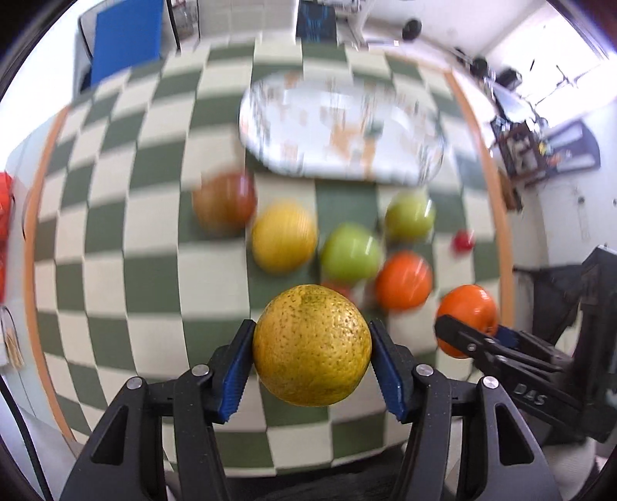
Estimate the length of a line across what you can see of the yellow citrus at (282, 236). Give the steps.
Actual size ≈ 6.1 cm
Opposite edges: (264, 209), (302, 265)
Size in the image = √((302 − 264)² + (265 − 209)²) = 68 px
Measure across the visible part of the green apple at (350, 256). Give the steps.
Actual size ≈ 6.0 cm
Opposite edges: (325, 242), (377, 271)
Size in the image = √((377 − 325)² + (271 − 242)²) = 60 px
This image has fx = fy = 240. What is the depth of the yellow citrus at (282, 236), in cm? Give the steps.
Distance = focal length × actual size ÷ size in the image = 240 × 6.1 ÷ 68 = 21.5 cm
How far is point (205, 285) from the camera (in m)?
0.235
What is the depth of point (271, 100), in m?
0.250
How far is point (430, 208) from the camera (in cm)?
23.9
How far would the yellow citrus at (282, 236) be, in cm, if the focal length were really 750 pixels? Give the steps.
Distance = focal length × actual size ÷ size in the image = 750 × 6.1 ÷ 68 = 67.3 cm
